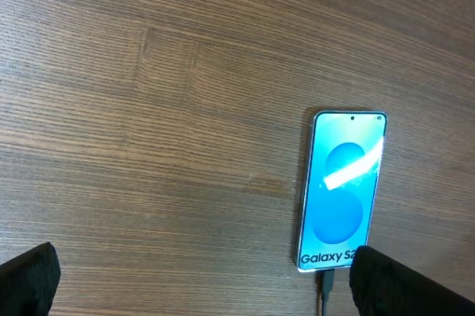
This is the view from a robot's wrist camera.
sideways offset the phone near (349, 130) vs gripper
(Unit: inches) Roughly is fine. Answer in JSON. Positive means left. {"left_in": -5}
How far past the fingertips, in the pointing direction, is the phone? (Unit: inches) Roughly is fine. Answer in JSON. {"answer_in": 6}
